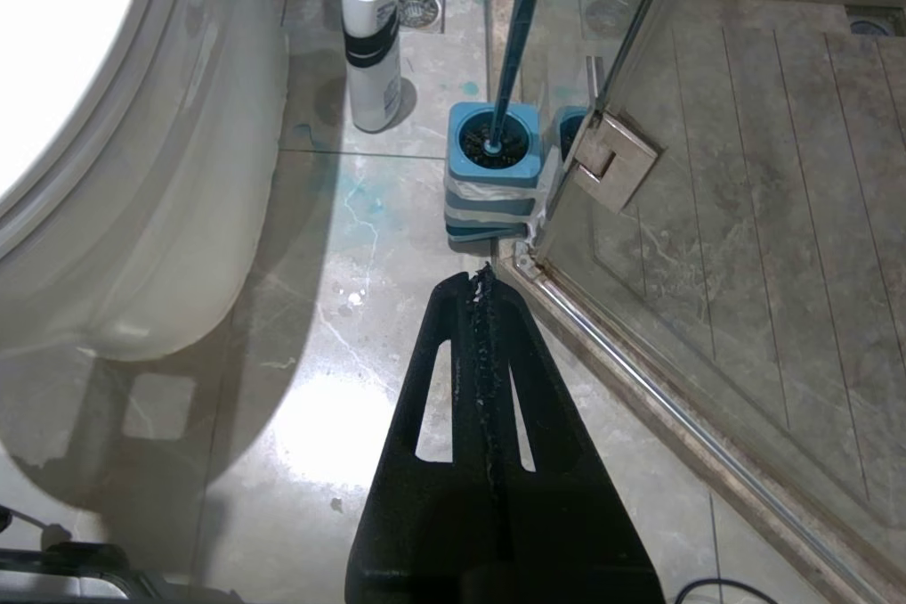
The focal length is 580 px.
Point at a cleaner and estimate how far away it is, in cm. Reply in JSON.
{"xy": [362, 38], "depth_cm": 68.4}
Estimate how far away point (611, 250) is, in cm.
57.0
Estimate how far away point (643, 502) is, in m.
0.65
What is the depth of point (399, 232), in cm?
78.9
